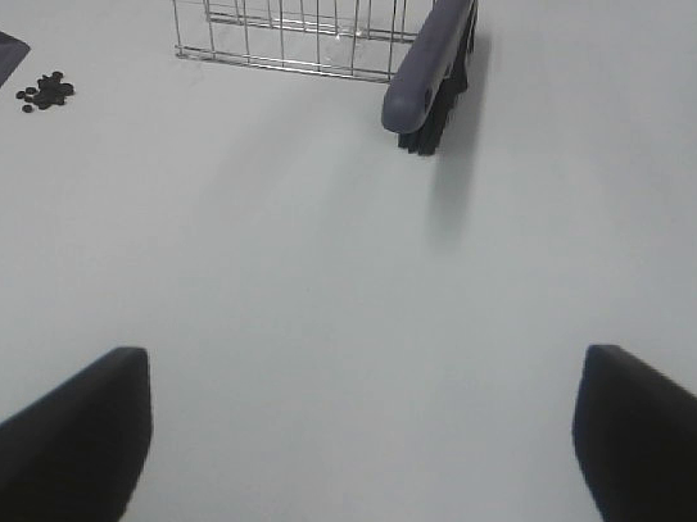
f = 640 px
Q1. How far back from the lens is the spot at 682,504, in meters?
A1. 0.088

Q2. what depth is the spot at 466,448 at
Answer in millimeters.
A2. 374

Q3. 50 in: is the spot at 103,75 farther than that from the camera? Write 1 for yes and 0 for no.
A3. 0

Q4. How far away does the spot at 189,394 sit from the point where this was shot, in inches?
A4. 15.5

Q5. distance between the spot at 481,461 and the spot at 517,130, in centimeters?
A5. 32.3

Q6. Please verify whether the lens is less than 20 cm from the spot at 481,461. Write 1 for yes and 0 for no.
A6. 0

